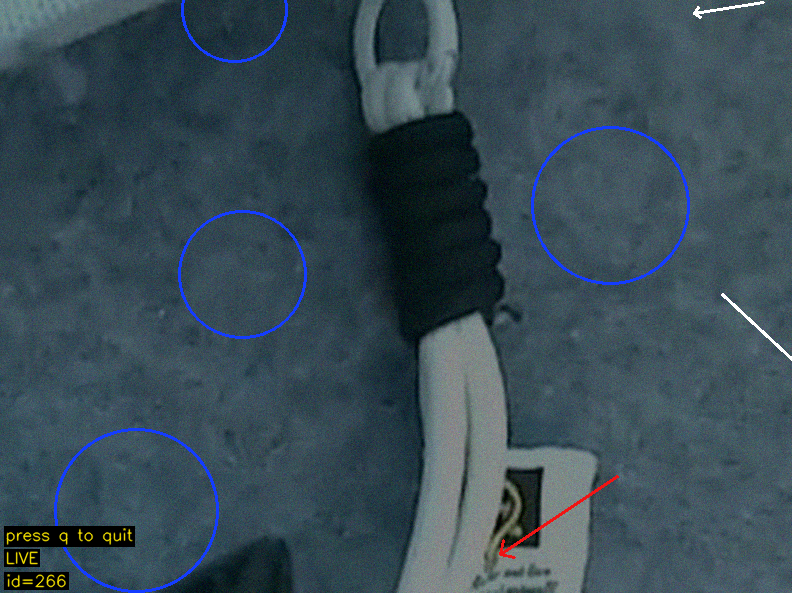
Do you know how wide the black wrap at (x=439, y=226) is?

1.6 centimetres

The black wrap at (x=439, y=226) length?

3.1 centimetres

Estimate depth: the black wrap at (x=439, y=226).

19.3 centimetres

